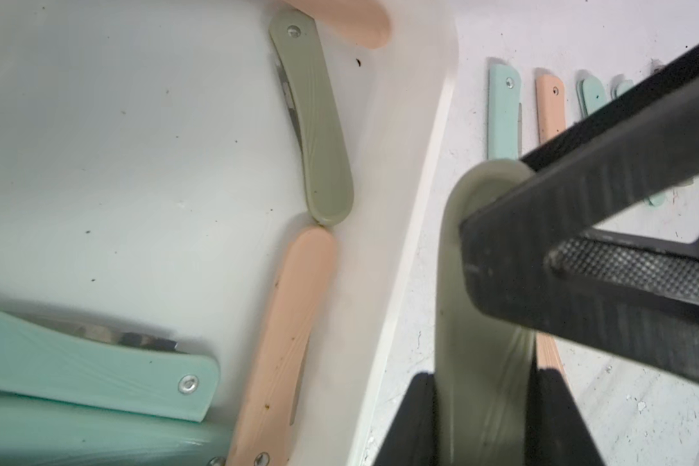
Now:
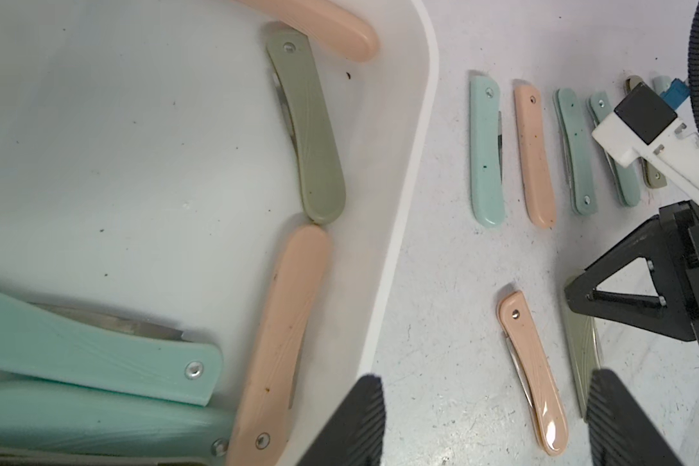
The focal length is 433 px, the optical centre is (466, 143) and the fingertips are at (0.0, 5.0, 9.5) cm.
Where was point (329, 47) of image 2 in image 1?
[337, 31]
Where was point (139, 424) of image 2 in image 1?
[128, 443]
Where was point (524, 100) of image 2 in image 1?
[546, 91]
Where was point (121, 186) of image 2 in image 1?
[109, 183]
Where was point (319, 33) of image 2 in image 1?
[326, 16]
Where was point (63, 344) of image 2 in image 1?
[44, 357]
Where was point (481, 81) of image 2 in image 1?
[500, 70]
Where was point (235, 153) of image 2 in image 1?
[235, 148]
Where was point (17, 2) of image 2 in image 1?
out of view
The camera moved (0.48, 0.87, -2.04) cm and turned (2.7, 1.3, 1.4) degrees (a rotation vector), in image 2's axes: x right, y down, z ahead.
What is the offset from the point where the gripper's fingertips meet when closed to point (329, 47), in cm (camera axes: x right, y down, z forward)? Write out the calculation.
In image 1: (337, 31)
Lens distortion: small
Corrected for the turn = (337, 31) rotated by (-2.7, -1.3, -1.4) degrees = (325, 55)
Parallax in y = 55 - 47 = 8 px, too small to triangulate
Depth ≈ 24.2 cm
Right of the camera ≈ -7.7 cm
Down from the camera ≈ -5.1 cm
Offset = (right, down, depth) - fingertips = (-7.7, -5.1, 24.2) - (0.0, 5.0, 9.5) = (-7.7, -10.1, 14.7) cm
Would closing now pinch that exact spot? no
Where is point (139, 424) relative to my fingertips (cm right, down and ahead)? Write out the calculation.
In image 1: (128, 443)
Lens distortion: small
Corrected for the turn = (128, 443) rotated by (-2.7, -1.3, -1.4) degrees = (107, 489)
Parallax in y = 489 - 424 = 65 px
Pixels from centre = 489 - 143 = 346 px
Depth = (focal length × move down - pixels from centre × move ahead) / parallax = (433 × 0.87 - 346 × (-2.04)) / 65 = (376.71 - (-705.84)) / 65 = 1082.55 / 65 = 16.7 cm
Right of the camera ≈ -12.7 cm
Down from the camera ≈ 10.2 cm
Offset = (right, down, depth) - fingertips = (-12.7, 10.2, 16.7) - (0.0, 5.0, 9.5) = (-12.7, 5.2, 7.2) cm
Would closing now pinch that exact spot? no
